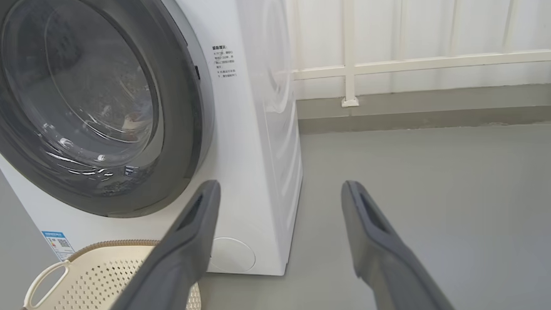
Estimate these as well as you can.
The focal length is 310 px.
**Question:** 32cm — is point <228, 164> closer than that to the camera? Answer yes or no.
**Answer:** No.

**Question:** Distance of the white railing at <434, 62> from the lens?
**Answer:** 111.7cm.

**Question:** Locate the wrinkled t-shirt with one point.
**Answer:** No wrinkled t-shirt in this image.

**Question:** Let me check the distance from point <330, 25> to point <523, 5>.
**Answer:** 64.6cm.

